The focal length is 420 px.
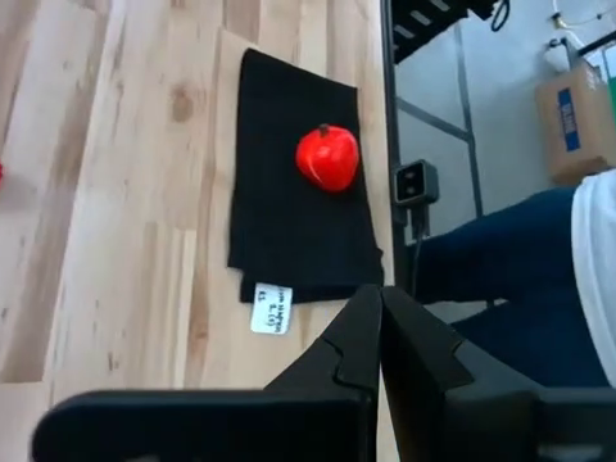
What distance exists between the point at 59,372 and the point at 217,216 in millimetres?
157

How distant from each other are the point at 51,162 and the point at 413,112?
6.596ft

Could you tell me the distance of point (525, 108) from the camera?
114.63 inches

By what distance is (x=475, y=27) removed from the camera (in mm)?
2792

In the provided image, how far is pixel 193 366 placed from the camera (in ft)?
1.06

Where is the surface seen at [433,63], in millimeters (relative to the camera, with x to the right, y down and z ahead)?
(720, -962, 2331)

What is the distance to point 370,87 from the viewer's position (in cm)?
52.8

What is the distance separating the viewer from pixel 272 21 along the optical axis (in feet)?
1.51

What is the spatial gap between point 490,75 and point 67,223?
3.01 meters

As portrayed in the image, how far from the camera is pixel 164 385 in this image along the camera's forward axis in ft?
1.01

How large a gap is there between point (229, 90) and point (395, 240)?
24.2 centimetres

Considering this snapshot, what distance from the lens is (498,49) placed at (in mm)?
2914

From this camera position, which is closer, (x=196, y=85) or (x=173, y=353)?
(x=173, y=353)

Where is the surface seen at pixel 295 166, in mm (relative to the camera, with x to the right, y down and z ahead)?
(-11, -64, 412)

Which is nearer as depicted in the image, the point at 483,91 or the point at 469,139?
the point at 469,139

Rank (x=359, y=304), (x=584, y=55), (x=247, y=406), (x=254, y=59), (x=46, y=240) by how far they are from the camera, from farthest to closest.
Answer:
1. (x=584, y=55)
2. (x=254, y=59)
3. (x=46, y=240)
4. (x=359, y=304)
5. (x=247, y=406)

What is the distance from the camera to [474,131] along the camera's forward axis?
2403 millimetres

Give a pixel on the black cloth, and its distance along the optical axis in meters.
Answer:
[282,231], 0.385 meters
